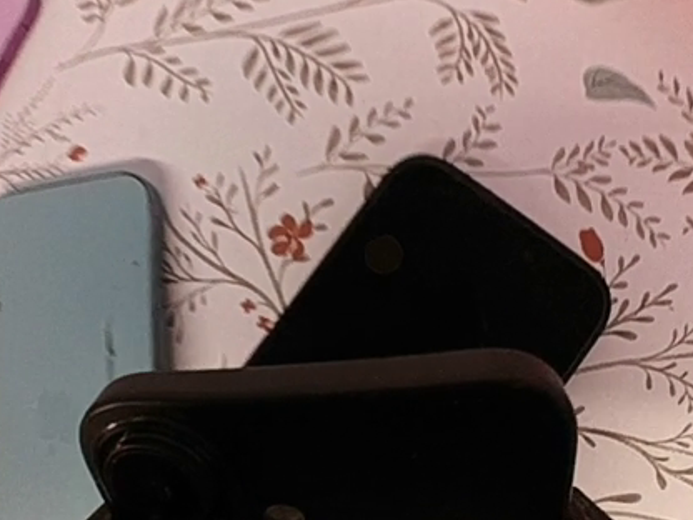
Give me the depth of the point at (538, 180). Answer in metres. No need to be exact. 0.15 metres
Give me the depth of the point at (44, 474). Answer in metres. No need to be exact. 0.15 metres
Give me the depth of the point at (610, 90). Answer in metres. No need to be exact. 0.15 metres
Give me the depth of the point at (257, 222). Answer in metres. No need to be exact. 0.16 metres
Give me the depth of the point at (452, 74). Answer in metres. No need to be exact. 0.16 metres
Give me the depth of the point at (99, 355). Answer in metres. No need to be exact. 0.15 metres
